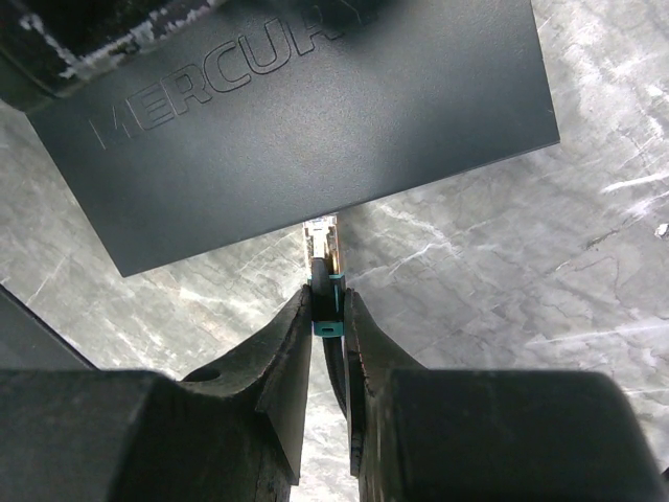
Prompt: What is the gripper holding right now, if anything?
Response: It is holding a black network cable by its plug end.

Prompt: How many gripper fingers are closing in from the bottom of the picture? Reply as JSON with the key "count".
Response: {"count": 2}

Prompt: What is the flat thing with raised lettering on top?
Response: A black Mercury-branded box, likely a network device

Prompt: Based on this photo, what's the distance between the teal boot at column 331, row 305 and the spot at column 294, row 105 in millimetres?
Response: 66 mm

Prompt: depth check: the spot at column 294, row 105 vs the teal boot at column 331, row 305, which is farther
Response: the teal boot

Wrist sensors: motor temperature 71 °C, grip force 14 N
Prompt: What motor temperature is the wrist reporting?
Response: 71 °C

